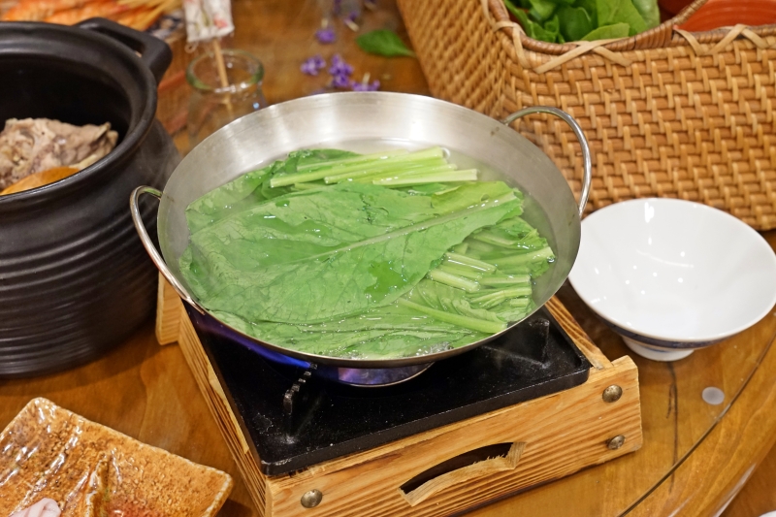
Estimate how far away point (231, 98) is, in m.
1.060
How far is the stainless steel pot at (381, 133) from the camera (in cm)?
84.9
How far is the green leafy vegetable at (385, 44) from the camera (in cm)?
116.1
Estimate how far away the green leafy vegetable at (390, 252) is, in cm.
77.6
